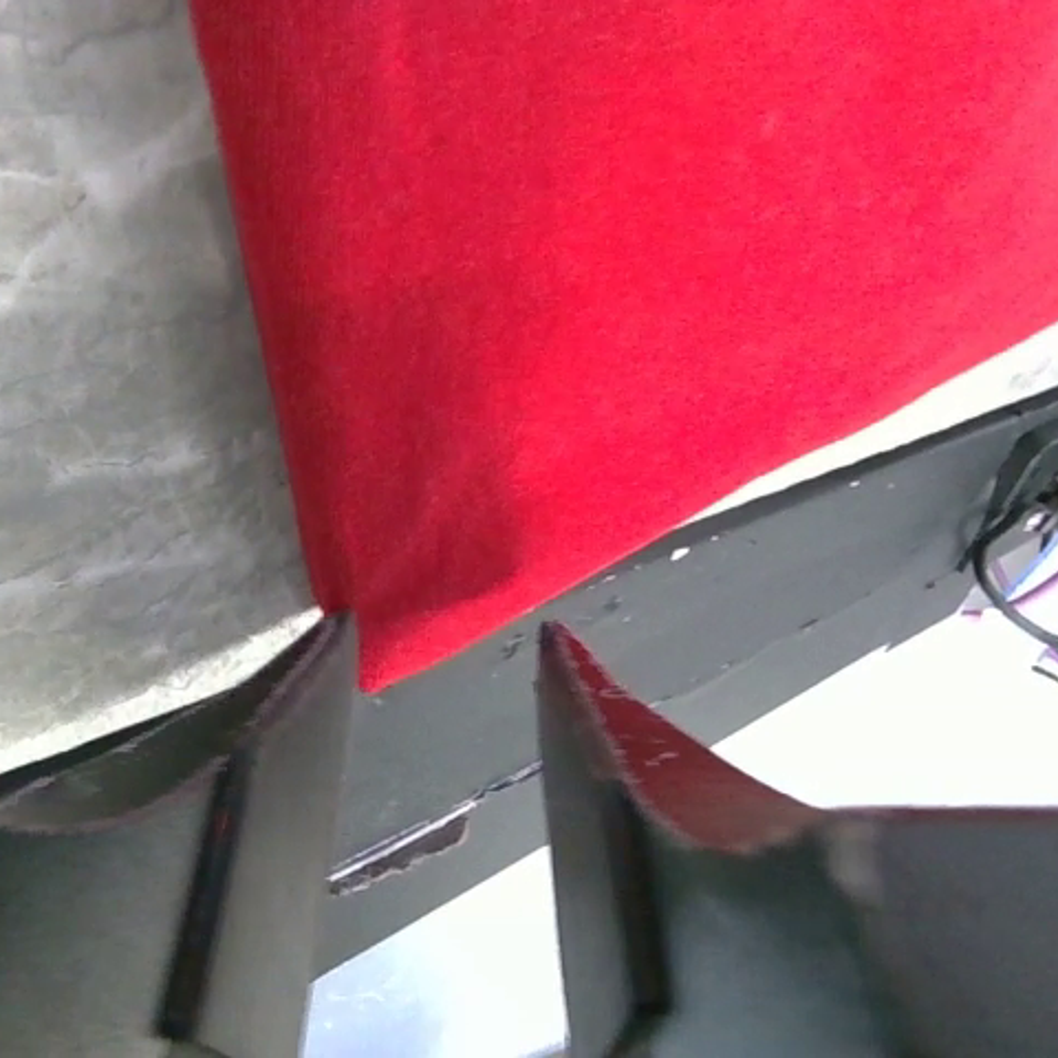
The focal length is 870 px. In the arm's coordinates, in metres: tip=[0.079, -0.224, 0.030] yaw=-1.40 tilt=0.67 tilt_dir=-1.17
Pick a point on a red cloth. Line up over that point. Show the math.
Red cloth: pixel (594, 258)
Where the gripper would land: (417, 607)
Gap right in the picture: about 0.036 m
Gap up in the picture: about 0.056 m
Picture right, in the arm's axes = (cos(yaw), sin(yaw)) = (cos(-1.40), sin(-1.40)) = (0.170, -0.985)
Picture up, in the arm's axes = (-sin(yaw), cos(yaw)) = (0.985, 0.170)
Move = gap right * picture right + gap up * picture up = 0.036 * (0.170, -0.985) + 0.056 * (0.985, 0.170) = (0.061, -0.026) m
New position = tip + move = (0.079, -0.224) + (0.061, -0.026) = (0.140, -0.250) m
Distance to move = sqrt(0.061^2 + (-0.026)^2) = 0.066 m
Lined up before moving (within 0.02 m)? 0.066 >= 0.02, so no
